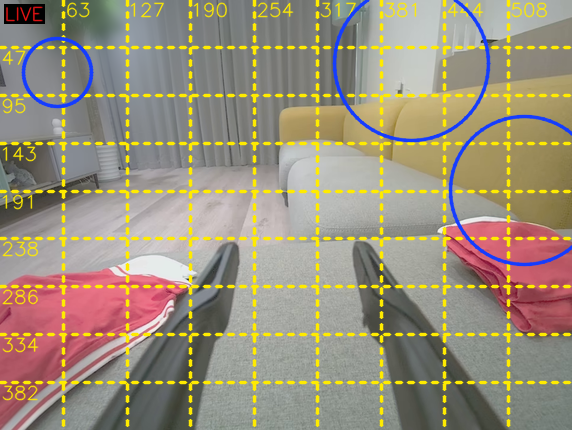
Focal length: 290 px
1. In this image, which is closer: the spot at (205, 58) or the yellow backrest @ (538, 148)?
The yellow backrest @ (538, 148)
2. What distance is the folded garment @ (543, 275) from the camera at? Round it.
27 cm
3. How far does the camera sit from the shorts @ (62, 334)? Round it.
24 cm
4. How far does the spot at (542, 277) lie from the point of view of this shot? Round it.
27 cm
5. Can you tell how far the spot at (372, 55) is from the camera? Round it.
285 cm
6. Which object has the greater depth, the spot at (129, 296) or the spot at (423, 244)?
The spot at (423, 244)
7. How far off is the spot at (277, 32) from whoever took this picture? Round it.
334 cm
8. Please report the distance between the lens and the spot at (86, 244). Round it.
147 cm
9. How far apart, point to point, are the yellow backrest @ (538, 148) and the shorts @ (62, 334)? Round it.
99 cm
